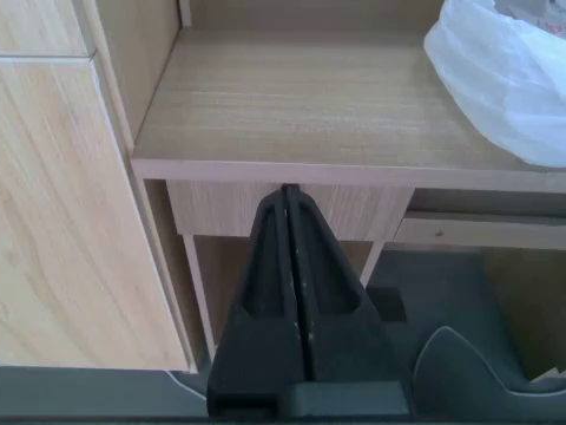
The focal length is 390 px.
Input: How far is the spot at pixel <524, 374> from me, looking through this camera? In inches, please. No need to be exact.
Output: 42 inches.
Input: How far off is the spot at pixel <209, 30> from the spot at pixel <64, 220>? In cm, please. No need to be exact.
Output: 37 centimeters.
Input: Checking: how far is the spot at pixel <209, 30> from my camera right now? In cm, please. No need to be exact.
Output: 62 centimeters.
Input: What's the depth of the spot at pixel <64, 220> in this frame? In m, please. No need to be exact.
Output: 0.48 meters.
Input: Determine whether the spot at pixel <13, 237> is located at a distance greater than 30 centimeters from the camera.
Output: Yep.
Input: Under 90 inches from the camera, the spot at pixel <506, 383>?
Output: Yep.
